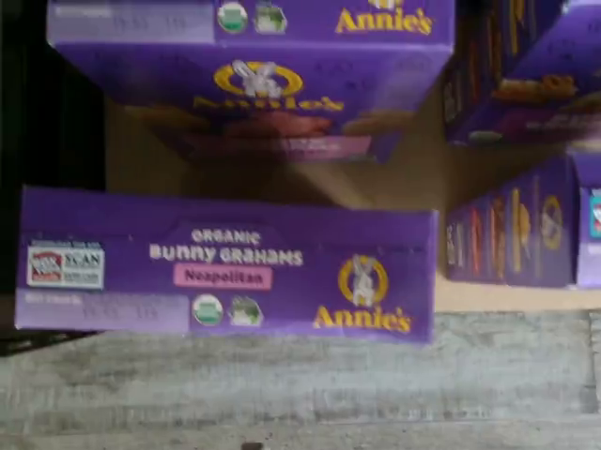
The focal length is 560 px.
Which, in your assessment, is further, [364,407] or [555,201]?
[364,407]

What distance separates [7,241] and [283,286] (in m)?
0.206

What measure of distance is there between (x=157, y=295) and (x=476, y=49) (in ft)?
0.716

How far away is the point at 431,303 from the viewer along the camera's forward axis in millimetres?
181

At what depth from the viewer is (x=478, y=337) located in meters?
0.446

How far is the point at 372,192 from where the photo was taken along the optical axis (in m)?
0.387

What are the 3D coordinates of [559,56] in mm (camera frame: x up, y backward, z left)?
(73, -233, -102)

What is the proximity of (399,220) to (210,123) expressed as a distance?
13.3 cm

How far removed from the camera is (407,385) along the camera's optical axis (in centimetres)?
44.5

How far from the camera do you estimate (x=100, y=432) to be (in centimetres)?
45.4

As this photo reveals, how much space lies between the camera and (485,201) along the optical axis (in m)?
0.283

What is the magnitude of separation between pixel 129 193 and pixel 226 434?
20.3 cm

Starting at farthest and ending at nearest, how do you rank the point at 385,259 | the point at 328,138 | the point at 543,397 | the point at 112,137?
the point at 543,397 > the point at 112,137 > the point at 328,138 > the point at 385,259

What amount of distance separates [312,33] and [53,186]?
0.220 metres

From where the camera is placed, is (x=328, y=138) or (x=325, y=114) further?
(x=328, y=138)

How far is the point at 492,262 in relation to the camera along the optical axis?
0.274 metres

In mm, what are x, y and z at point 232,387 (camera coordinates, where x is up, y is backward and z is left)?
(-121, -452, 61)

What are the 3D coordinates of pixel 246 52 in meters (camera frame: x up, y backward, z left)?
(0.062, -0.193, 0.021)

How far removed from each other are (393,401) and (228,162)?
0.226 meters

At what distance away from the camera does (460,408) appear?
1.448 feet

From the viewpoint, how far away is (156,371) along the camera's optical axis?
1.496 ft

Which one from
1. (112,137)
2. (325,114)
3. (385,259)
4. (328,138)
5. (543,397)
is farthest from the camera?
(543,397)

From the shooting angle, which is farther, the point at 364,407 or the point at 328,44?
the point at 364,407
